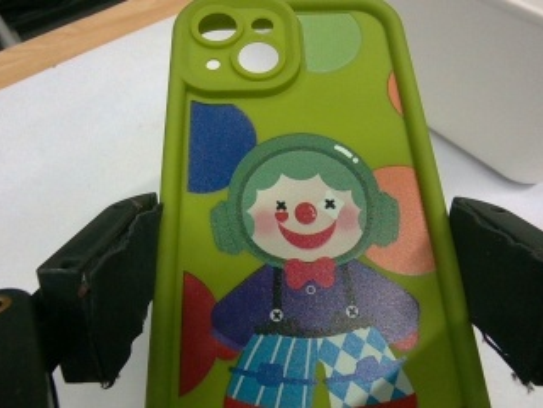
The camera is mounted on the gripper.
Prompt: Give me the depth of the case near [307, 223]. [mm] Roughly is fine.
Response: 87 millimeters.

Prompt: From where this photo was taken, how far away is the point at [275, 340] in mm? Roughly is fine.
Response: 78 millimeters.

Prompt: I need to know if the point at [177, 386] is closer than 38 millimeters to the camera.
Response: Nope.

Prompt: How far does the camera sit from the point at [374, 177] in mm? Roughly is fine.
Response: 91 millimeters.

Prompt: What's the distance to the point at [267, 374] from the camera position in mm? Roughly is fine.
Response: 75 millimeters.

